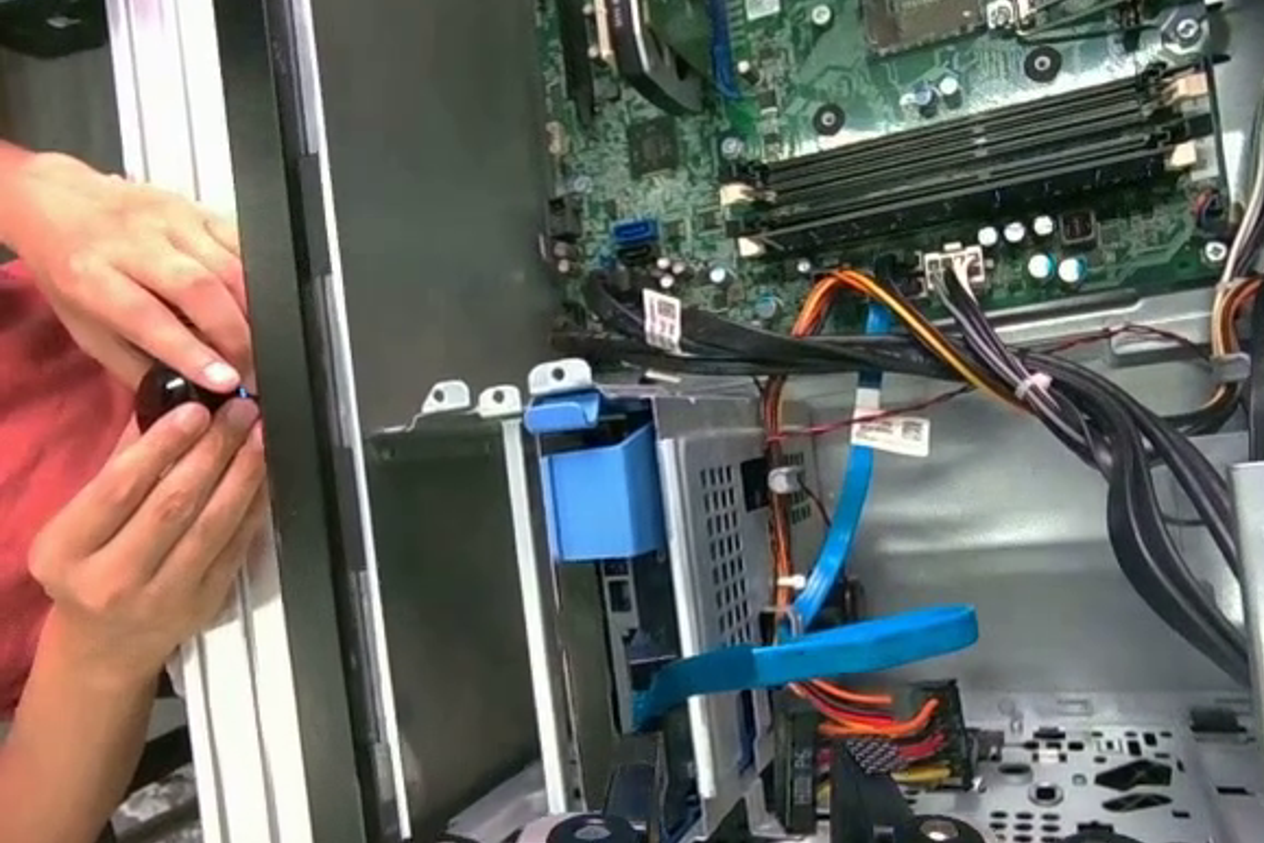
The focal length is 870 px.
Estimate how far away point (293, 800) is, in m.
0.467
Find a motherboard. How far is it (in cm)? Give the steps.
Location: (793, 90)
Edges: (549, 116), (1212, 116)
Size in the image = 1212 − 549 = 663 px
True size ≈ 24.7 cm
Distance = focal length × true size / size in the image = 870 × 24.7 / 663 = 32.4 cm
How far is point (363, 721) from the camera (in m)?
0.221
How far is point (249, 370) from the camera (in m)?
0.416
